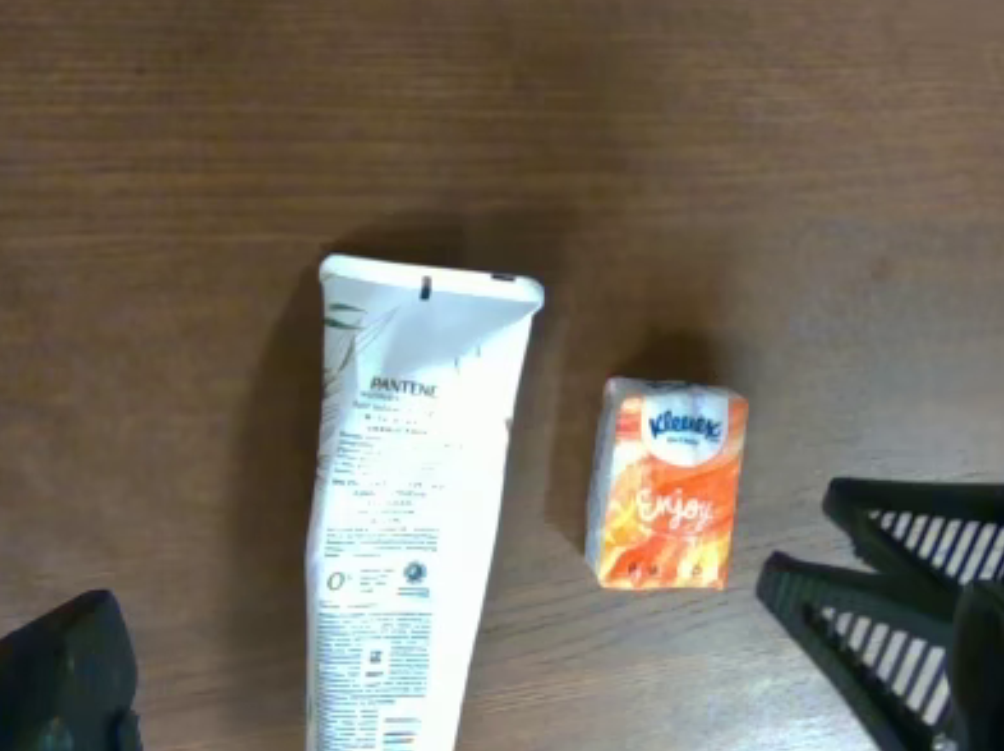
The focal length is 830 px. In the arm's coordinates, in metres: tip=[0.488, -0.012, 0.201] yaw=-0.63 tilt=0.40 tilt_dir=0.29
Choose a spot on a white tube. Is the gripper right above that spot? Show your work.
White tube: pixel (427, 325)
Spot straight below the gripper: (403, 369)
Gap right in the image ≈ 0.009 m
Gap up in the image ≈ 0.014 m
Image right, in the arm's axes = (cos(yaw), sin(yaw)) = (cos(-0.63), sin(-0.63)) = (0.808, -0.589)
Image up, in the arm's axes = (-sin(yaw), cos(yaw)) = (0.589, 0.808)
Move = gap right * image right + gap up * image up = 0.009 * (0.808, -0.589) + 0.014 * (0.589, 0.808) = (0.016, 0.006) m
Goal = tip + move = (0.488, -0.012) + (0.016, 0.006) = (0.504, -0.006) m
Distance to move = sqrt(0.016^2 + 0.006^2) = 0.017 m
Lined up (within 0.02 m)? 0.017 < 0.02, so yes
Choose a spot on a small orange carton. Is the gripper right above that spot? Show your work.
Small orange carton: pixel (673, 422)
Spot straight below the gripper: (403, 369)
Gap right in the image ≈ 0.096 m
Gap up in the image ≈ -0.024 m
Image right, in the arm's axes = (cos(yaw), sin(yaw)) = (cos(-0.63), sin(-0.63)) = (0.808, -0.589)
Image up, in the arm's axes = (-sin(yaw), cos(yaw)) = (0.589, 0.808)
Move = gap right * image right + gap up * image up = 0.096 * (0.808, -0.589) + (-0.024) * (0.589, 0.808) = (0.063, -0.076) m
Goal = tip + move = (0.488, -0.012) + (0.063, -0.076) = (0.551, -0.088) m
Distance to move = sqrt(0.063^2 + (-0.076)^2) = 0.099 m
Lined up (within 0.02 m)? 0.099 >= 0.02, so no
